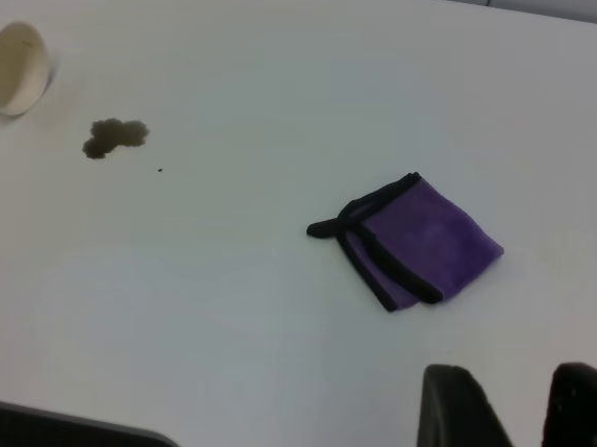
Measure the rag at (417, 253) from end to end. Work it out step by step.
Physical span ≈ 11.8 cm
Opposite edges: (360, 198), (458, 292)
Span in pixels = √((458 - 360)² + (292 - 198)²) = 136 px
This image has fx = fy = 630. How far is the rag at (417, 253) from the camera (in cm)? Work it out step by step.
Depth = focal length · physical span / span in pixels = 630 · 11.8 / 136 = 54.7 cm
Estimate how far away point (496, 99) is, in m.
0.657
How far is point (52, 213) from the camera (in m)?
0.570
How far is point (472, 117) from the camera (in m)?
0.644
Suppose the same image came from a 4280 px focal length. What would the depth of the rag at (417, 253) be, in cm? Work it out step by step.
Depth = focal length · physical span / span in pixels = 4280 · 11.8 / 136 = 371.4 cm
